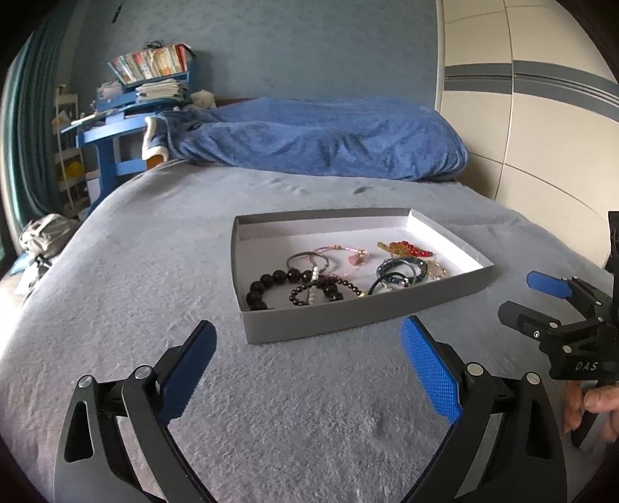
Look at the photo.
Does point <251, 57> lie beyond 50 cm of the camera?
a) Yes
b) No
a)
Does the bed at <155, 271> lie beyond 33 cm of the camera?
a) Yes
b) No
b)
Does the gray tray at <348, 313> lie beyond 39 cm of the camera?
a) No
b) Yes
a)
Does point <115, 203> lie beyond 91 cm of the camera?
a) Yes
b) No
b)
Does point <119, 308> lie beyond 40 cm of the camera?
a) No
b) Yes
a)
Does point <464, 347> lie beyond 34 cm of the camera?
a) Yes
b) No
b)
